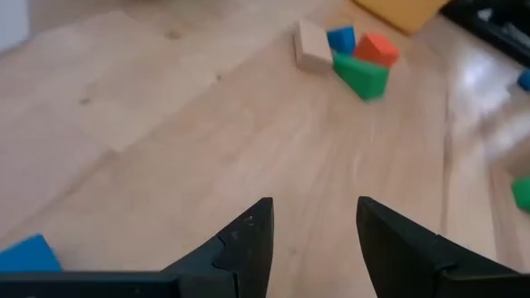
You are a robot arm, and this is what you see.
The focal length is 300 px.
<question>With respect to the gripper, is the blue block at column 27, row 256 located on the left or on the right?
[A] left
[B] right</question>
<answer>A</answer>
